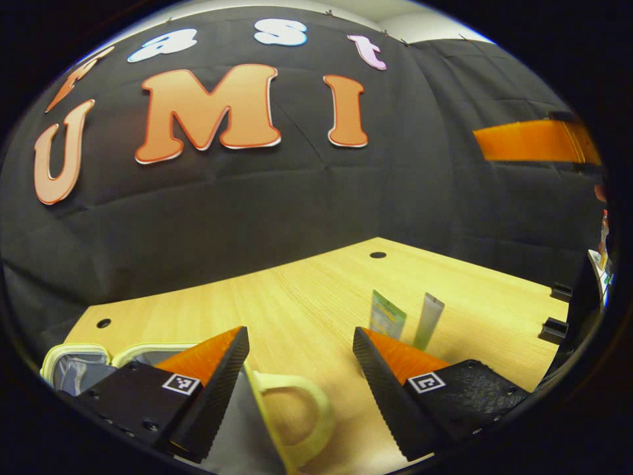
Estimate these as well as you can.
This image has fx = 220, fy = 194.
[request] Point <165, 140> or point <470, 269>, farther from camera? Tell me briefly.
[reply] Point <470, 269> lies farther out.
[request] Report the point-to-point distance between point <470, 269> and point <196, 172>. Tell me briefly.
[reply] Around 82.0 centimeters.
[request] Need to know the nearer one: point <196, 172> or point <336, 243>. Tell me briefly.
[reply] Point <196, 172> is the nearer one.
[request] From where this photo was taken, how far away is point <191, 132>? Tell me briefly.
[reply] I'd estimate 39.0 centimeters.
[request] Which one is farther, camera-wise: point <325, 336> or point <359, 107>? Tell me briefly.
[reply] Point <359, 107> is farther.
